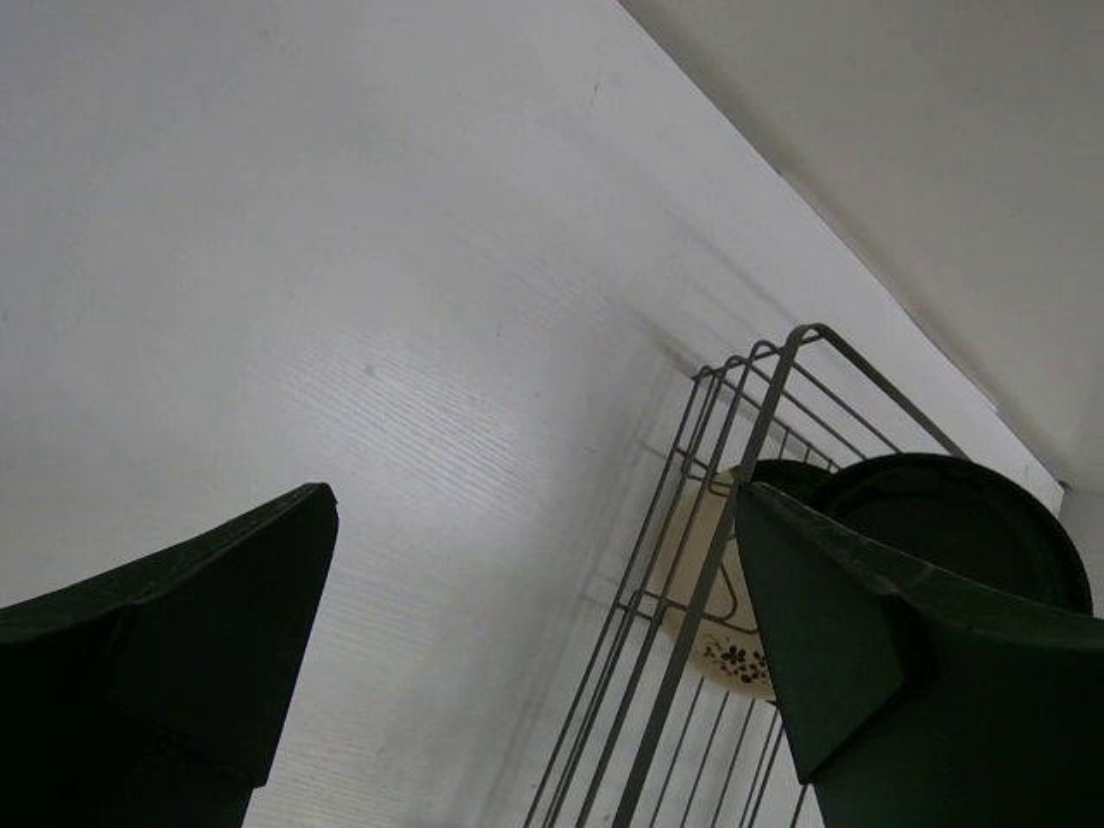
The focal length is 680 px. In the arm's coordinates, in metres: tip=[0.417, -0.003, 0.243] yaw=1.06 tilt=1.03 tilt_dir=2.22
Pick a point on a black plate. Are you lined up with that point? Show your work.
Black plate: pixel (944, 509)
Going straight down, the gripper lands at: (298, 462)
Offset right in the image ≈ 0.284 m
Offset up in the image ≈ -0.028 m
Image right, in the arm's axes = (cos(yaw), sin(yaw)) = (cos(1.06), sin(1.06)) = (0.489, 0.872)
Image up, in the arm's axes = (-sin(yaw), cos(yaw)) = (-0.872, 0.489)
Move = offset right × image right + offset up × image up = 0.284 × (0.489, 0.872) + (-0.028) × (-0.872, 0.489) = (0.163, 0.234) m
New position = tip + move = (0.417, -0.003) + (0.163, 0.234) = (0.580, 0.231) m
Length of the move = √(0.163² + 0.234²) = 0.285 m
Lined up (within 0.02 m)? 0.285 ≥ 0.02, so no
